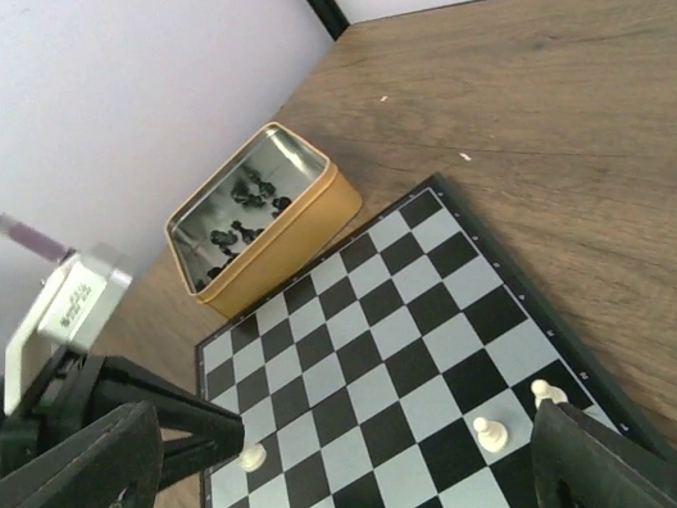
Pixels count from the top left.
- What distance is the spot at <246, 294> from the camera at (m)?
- Maybe 0.465m.
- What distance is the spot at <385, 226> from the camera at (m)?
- Maybe 0.424m.
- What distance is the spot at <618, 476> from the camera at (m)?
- Maybe 0.066m.
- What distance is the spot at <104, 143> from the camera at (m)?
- Maybe 0.672m.
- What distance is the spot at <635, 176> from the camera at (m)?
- Maybe 0.334m.
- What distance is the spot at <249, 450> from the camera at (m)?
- Maybe 0.276m.
